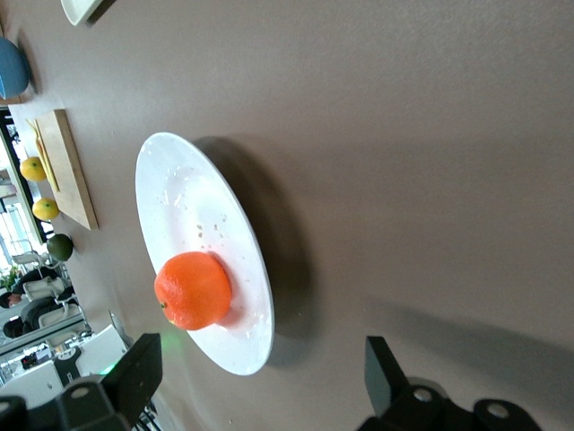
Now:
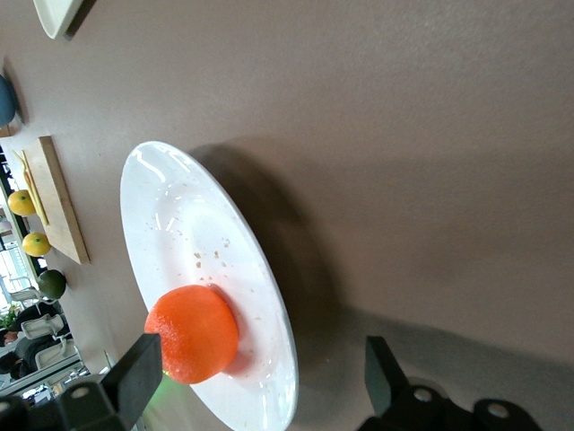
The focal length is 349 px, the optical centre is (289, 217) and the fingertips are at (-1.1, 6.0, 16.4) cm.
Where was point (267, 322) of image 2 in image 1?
[255, 283]
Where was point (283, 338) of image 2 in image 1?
[265, 296]
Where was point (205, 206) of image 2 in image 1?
[208, 187]
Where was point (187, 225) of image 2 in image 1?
[192, 201]
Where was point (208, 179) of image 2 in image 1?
[210, 166]
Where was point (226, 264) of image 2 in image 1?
[223, 235]
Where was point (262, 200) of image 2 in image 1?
[254, 186]
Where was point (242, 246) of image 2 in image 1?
[237, 222]
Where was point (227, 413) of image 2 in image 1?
[219, 355]
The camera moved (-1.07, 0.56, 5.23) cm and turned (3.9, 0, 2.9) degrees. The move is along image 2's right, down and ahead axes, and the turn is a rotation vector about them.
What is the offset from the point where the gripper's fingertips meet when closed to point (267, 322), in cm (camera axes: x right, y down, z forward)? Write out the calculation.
Same point in image 1: (255, 283)
Lens distortion: small
Corrected for the turn = (255, 283) rotated by (-3.9, 0, -2.9) degrees = (259, 310)
Disparity in y = 310 - 322 = -12 px
Pixels from centre = 310 - 217 = 93 px
Depth = (focal length * move down - pixels from centre * move ahead) / disparity = (349 * 0.56 - 93 * 5.23) / (-12) = (195.44 - 486.39) / (-12) = -290.95 / (-12) = 24.2 cm
Right of the camera = (x - centre x) * depth / focal length = (267 - 289) * 24.2 / 349 = -1.5 cm
Down from the camera = (y - centre y) * depth / focal length = (322 - 217) * 24.2 / 349 = 7.3 cm
From the fingertips = (right, down, depth) - fingertips = (-1.5, 7.3, 24.2) - (-1.1, 6.0, 16.4) = (-0.4, 1.3, 7.8) cm
If I closed now, would that point be between the fingertips? no
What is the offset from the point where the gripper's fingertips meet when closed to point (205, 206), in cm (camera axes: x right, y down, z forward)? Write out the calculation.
Same point in image 1: (208, 187)
Lens distortion: small
Corrected for the turn = (208, 187) rotated by (-3.9, 0, -2.9) degrees = (207, 215)
Disparity in y = 215 - 206 = 9 px, too small to triangulate
Depth by eye ≈ 25.0 cm
Right of the camera = (x - centre x) * depth / focal length = (205 - 289) * 25.0 / 349 = -6.0 cm
Down from the camera = (y - centre y) * depth / focal length = (206 - 217) * 25.0 / 349 = -0.8 cm
From the fingertips = (right, down, depth) - fingertips = (-6.0, -0.8, 25.0) - (-1.1, 6.0, 16.4) = (-4.9, -6.8, 8.6) cm
If I closed now, would that point be between the fingertips? no
